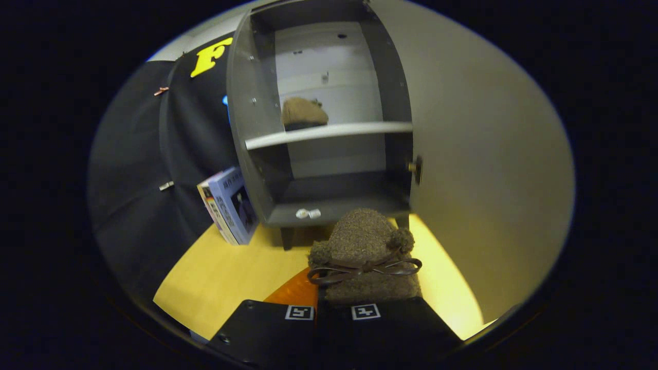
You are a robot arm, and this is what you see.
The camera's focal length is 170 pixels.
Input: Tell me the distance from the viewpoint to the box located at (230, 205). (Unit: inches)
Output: 15.3 in
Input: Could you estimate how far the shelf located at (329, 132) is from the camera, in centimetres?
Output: 28.9 cm
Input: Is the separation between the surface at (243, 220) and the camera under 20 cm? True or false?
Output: false
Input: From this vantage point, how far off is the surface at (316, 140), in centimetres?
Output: 54.8 cm
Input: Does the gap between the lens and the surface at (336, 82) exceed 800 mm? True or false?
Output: false
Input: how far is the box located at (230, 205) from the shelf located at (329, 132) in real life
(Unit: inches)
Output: 12.9 in
